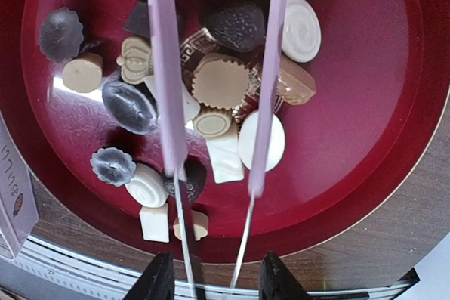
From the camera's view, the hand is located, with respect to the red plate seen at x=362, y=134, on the left.
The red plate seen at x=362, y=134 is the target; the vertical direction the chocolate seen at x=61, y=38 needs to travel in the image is down.
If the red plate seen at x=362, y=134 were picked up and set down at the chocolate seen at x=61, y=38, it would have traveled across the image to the left.
